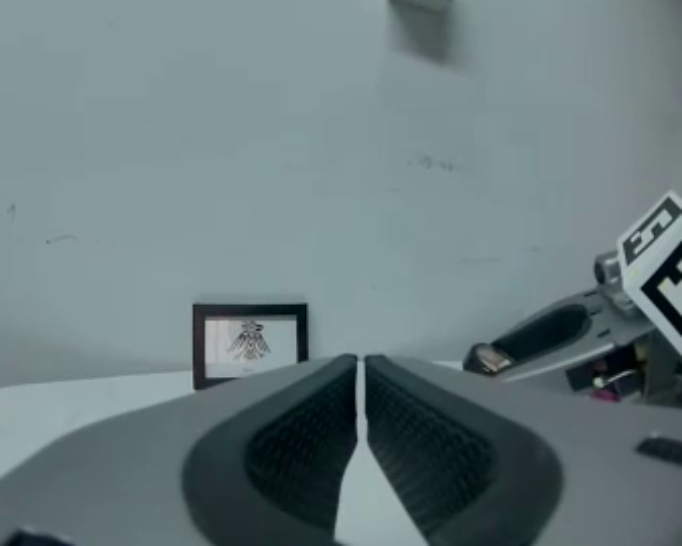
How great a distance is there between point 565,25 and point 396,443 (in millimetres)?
728

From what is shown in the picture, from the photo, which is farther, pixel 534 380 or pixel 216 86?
pixel 216 86

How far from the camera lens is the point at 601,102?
1.553 feet

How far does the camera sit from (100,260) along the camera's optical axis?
0.341 meters

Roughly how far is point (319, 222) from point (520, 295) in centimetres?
43.1

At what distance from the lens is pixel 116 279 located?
35.4 cm

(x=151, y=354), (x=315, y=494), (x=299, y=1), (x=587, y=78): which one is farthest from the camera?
(x=587, y=78)

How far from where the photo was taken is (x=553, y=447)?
2.12 inches

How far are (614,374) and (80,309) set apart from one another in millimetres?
572

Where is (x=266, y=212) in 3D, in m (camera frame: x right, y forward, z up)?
(-0.094, 0.378, 0.075)

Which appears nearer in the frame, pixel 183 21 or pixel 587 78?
pixel 183 21

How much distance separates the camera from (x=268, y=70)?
0.312 meters

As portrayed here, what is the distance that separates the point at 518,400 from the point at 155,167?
15.68 inches

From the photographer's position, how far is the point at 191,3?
10.06 inches

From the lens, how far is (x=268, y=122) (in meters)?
0.337

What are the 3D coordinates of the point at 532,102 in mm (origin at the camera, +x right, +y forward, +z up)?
(339, 425, 285)

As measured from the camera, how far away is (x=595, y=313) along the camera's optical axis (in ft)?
0.668

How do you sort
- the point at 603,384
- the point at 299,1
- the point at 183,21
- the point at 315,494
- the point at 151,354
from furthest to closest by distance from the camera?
the point at 151,354, the point at 299,1, the point at 183,21, the point at 603,384, the point at 315,494

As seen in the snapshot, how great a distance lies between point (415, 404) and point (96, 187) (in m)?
0.412

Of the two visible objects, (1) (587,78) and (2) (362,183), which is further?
(1) (587,78)

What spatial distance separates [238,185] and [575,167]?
0.629 m

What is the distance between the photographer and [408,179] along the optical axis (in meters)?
0.412

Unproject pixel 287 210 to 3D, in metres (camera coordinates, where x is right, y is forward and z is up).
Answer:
(-0.069, 0.384, 0.079)
